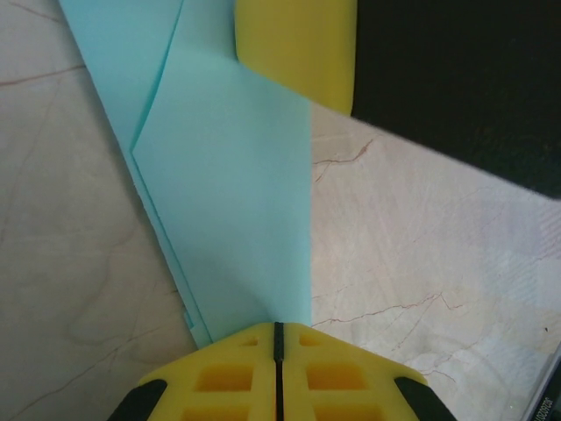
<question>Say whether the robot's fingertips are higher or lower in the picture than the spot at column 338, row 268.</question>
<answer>lower</answer>
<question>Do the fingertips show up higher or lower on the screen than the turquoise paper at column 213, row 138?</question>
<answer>lower</answer>
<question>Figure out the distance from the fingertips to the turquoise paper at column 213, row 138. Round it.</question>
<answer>0.06 m</answer>
